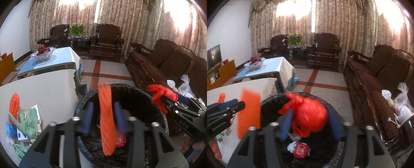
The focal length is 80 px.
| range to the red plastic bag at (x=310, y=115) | 10 cm |
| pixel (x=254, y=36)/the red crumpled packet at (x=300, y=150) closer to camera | The red crumpled packet at (x=300, y=150) |
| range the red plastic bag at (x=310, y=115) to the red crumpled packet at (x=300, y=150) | 33 cm |
